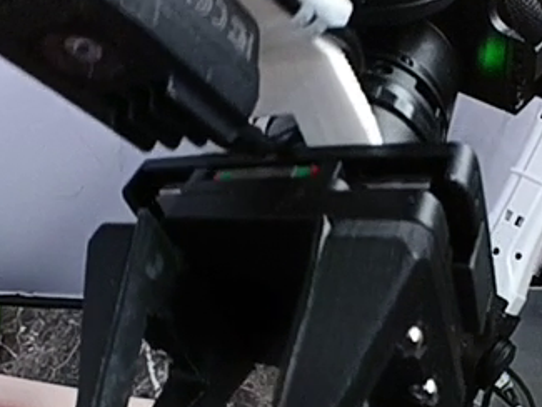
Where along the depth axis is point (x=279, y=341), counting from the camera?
166 millimeters

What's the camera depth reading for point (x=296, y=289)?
145 millimeters

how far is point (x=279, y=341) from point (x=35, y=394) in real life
351 millimeters

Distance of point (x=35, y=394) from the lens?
431 millimeters

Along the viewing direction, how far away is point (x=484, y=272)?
132 millimeters

